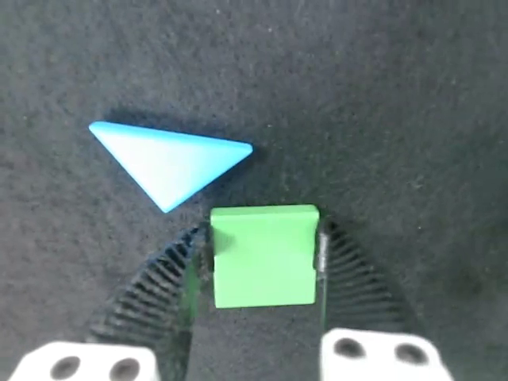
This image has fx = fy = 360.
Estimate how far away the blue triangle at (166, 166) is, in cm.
11.2
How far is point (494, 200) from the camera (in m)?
0.123
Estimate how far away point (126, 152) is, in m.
0.106
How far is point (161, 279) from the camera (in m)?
0.095
